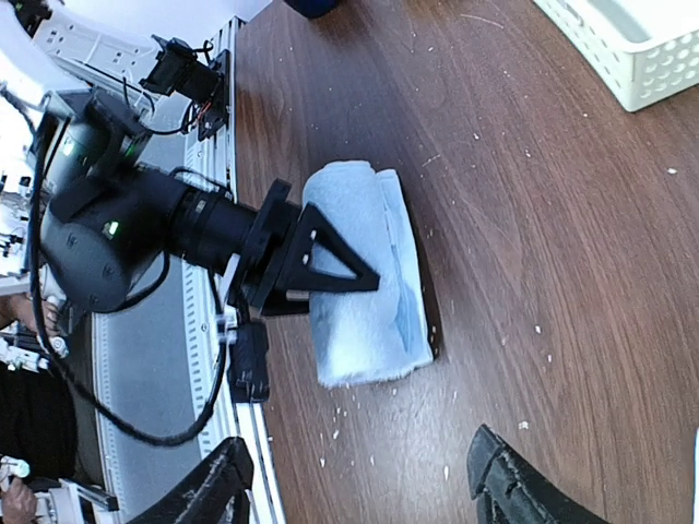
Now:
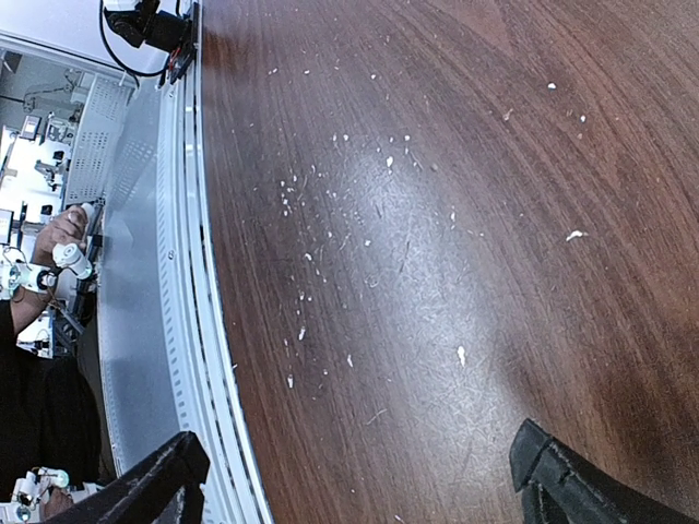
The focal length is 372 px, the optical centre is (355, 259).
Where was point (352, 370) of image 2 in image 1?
[372, 466]
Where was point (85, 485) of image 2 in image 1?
[62, 481]
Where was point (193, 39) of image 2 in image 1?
[226, 101]
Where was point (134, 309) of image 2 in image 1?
[148, 350]
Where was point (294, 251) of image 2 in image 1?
hidden
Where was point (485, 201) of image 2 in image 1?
[477, 391]
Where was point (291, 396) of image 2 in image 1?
[320, 471]
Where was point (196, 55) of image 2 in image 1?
[228, 119]
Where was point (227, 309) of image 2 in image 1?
hidden
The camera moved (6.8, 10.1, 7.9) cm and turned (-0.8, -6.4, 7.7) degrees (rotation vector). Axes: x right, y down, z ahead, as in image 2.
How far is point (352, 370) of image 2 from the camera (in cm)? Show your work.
Match in image 1: (372, 466)
Lens distortion: too large to triangulate
Estimated depth ≈ 19.0 cm
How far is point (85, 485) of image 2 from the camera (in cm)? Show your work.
Match in image 1: (62, 481)
Lens distortion: too large to triangulate
Estimated depth ≈ 63.5 cm
